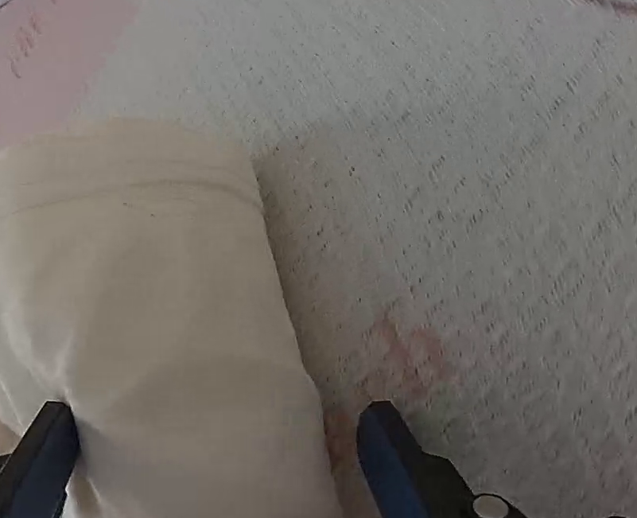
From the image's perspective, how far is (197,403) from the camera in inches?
4.20

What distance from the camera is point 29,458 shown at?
80 millimetres

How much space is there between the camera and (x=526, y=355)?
0.111 meters

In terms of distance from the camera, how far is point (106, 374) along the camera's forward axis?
0.103 m

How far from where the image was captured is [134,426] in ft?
0.334

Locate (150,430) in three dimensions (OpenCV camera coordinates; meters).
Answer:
(-0.037, 0.039, 0.102)

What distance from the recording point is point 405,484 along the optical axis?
8.8 cm

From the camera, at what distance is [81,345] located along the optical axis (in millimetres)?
104

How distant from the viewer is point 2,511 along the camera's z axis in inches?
2.52

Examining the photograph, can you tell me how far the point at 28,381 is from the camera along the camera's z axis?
111 millimetres
